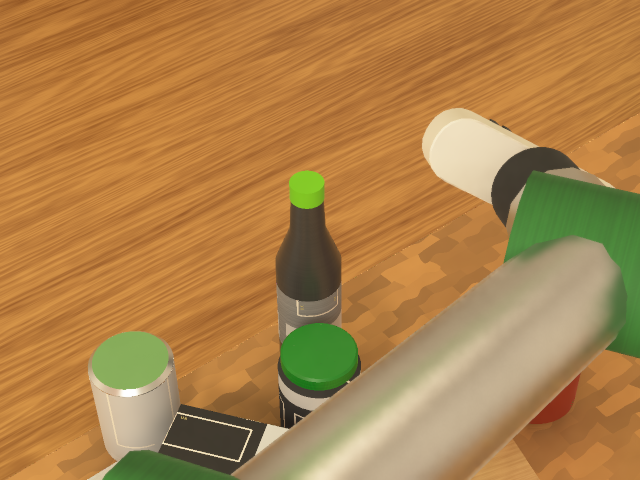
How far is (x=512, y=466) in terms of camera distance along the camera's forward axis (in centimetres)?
104.5

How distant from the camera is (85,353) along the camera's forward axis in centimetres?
195.0

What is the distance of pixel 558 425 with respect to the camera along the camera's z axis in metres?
1.079

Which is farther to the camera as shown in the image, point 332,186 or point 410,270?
point 332,186

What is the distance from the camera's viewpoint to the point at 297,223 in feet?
3.266

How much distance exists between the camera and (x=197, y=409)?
0.997 m

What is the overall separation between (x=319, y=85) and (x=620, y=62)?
0.668m

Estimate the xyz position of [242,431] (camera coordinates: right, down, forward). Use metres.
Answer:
(-0.066, 0.162, 0.980)

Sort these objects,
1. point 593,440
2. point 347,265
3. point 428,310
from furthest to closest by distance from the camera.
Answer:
point 347,265 → point 428,310 → point 593,440

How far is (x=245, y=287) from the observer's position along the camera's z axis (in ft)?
6.754

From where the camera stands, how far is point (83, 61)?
2.566 m

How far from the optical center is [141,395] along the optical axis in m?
0.976

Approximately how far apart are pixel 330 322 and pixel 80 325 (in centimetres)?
102.3

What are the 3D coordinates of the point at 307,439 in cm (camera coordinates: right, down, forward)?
(-0.5, 8.2, 47.4)

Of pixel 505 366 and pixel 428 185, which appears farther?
pixel 428 185

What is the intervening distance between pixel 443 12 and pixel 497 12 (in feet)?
0.413

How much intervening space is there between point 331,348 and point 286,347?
1.54 inches
